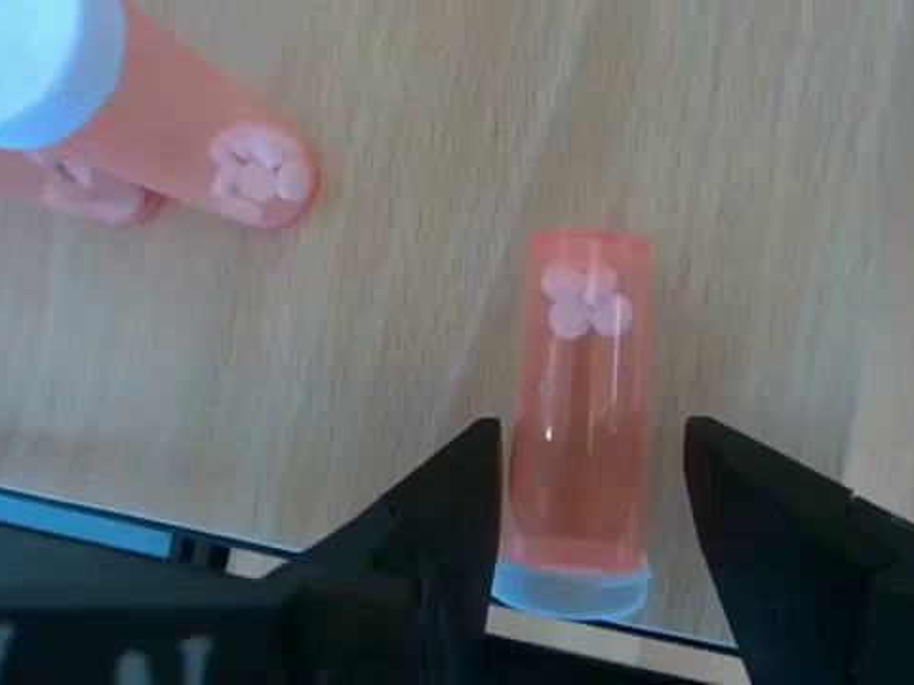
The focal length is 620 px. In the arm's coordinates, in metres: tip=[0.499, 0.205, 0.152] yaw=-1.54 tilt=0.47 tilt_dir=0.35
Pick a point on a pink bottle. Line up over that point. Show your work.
Pink bottle: pixel (579, 398)
Going straight down, the gripper lands at: (597, 445)
Error right in the image ≈ -0.003 m
Error up in the image ≈ 0.008 m
Image right, in the arm's axes = (cos(yaw), sin(yaw)) = (cos(-1.54), sin(-1.54)) = (0.031, -1.000)
Image up, in the arm's axes = (-sin(yaw), cos(yaw)) = (1.000, 0.031)
Move = error right × image right + error up × image up = -0.003 × (0.031, -1.000) + 0.008 × (1.000, 0.031) = (0.008, 0.003) m
New position = tip + move = (0.499, 0.205) + (0.008, 0.003) = (0.507, 0.208) m
Distance to move = √(0.008² + 0.003²) = 0.009 m
Lined up before the move (within 0.02 m)? 0.009 < 0.02, so yes
